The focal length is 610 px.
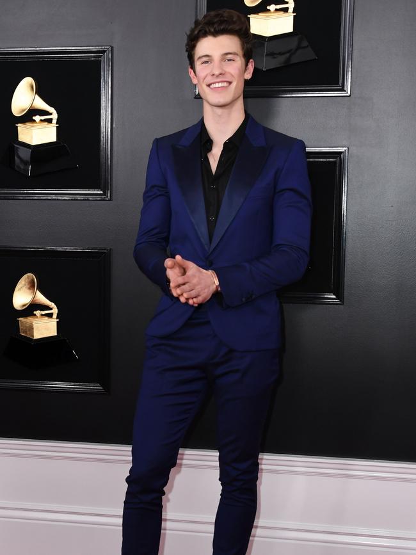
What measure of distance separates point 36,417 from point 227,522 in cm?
115

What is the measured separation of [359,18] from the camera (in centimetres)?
257

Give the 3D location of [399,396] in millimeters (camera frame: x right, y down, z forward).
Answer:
(844, 524, 2691)

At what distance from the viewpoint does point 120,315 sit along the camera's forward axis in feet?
9.21

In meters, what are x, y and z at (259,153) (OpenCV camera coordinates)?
(0.19, -0.44, 2.20)

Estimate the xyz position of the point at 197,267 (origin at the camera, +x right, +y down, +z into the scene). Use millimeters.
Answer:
(-34, -31, 1991)

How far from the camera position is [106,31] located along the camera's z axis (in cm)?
270

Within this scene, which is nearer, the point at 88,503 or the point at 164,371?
the point at 164,371

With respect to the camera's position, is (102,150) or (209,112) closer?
(209,112)

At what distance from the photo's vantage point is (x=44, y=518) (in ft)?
9.45

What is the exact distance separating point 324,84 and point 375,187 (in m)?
0.49

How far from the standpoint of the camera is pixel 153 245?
223 cm

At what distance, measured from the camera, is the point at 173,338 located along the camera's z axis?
2.19 meters

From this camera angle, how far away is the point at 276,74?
8.66 feet

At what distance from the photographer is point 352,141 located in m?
2.62

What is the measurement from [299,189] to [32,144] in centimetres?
128

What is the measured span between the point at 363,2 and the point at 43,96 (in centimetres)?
145

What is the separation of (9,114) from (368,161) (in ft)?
5.35

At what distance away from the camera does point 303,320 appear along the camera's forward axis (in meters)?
2.71

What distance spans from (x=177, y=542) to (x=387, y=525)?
37.3 inches

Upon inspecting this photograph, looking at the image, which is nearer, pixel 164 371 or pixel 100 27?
pixel 164 371
